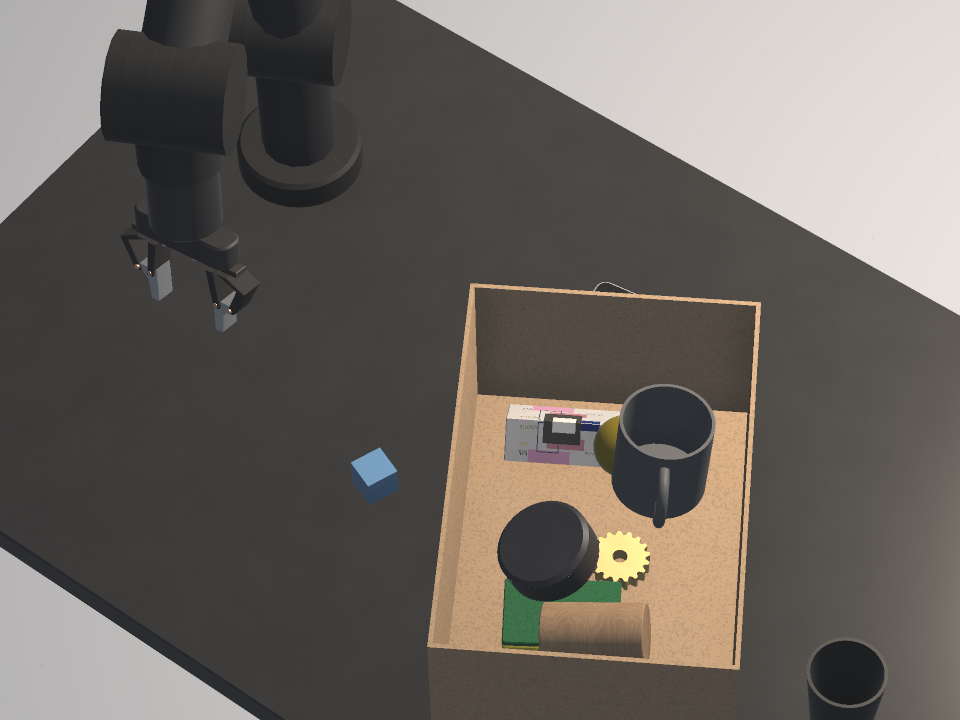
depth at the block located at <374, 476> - 10 feet
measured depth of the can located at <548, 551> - 10 feet
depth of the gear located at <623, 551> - 10 feet
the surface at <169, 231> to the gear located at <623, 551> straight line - 2 feet
